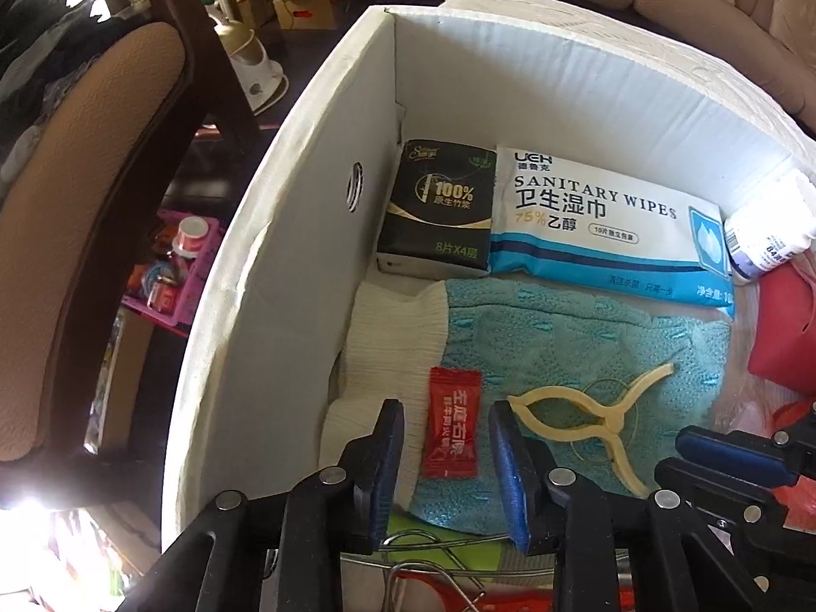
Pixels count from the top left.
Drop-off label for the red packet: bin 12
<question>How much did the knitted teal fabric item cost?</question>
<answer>The photo doesn't show its price, so I can't tell.</answer>
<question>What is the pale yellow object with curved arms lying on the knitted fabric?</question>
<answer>It looks like a plastic clothes peg or clip.</answer>
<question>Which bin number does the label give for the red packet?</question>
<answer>The label gives bin 12.</answer>
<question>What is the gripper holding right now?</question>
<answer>It isn't holding anything; its jaws are open.</answer>
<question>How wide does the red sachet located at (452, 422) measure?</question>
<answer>roughly 0.02m</answer>
